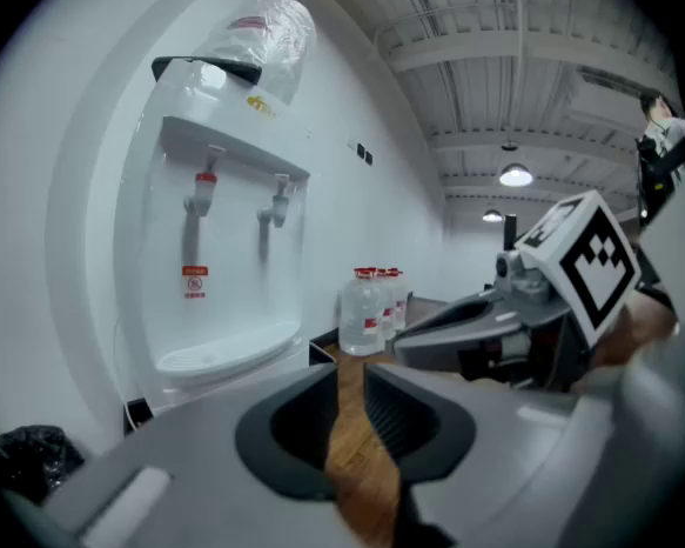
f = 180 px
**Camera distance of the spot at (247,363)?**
About 20.9 centimeters.

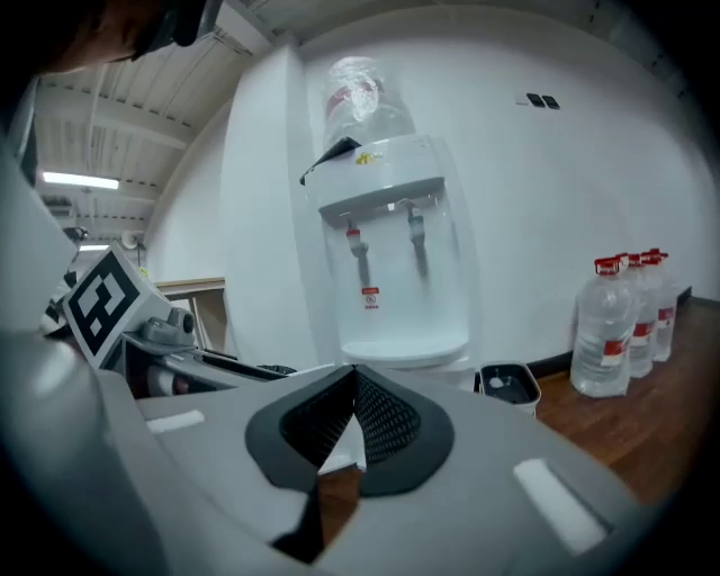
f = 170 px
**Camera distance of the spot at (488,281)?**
About 53.6 centimeters.

